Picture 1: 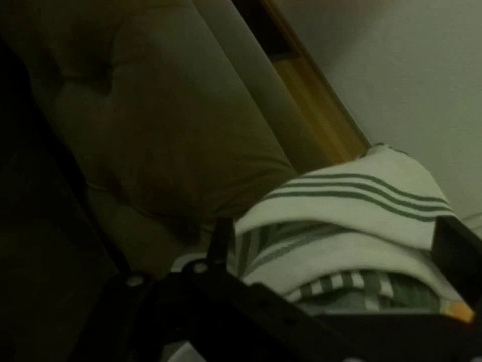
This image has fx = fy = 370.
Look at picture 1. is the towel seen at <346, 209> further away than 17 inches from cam no
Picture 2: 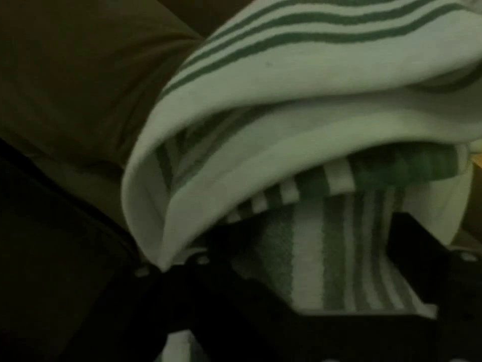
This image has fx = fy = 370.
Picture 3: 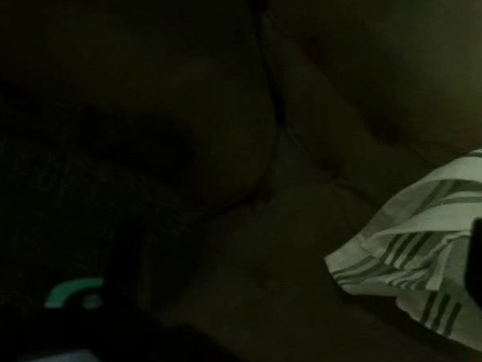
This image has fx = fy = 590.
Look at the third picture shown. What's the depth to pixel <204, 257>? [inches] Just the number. 28.8
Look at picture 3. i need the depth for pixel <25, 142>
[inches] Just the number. 22.0
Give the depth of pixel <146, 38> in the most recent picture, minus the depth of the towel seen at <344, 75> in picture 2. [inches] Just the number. 21.9
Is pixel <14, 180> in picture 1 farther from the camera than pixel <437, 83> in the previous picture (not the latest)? yes
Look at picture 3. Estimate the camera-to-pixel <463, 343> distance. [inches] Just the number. 23.8
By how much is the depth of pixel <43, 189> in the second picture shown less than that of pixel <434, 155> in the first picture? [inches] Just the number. 34.9
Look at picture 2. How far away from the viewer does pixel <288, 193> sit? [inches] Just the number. 4.9
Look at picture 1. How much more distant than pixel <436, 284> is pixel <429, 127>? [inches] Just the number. 40.4
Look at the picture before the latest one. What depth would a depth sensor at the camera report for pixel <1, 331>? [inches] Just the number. 13.9
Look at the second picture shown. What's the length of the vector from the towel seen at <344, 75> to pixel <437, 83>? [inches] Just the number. 1.6
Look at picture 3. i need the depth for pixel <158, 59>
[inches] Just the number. 26.9
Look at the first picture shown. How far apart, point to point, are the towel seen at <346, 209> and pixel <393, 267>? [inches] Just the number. 1.7
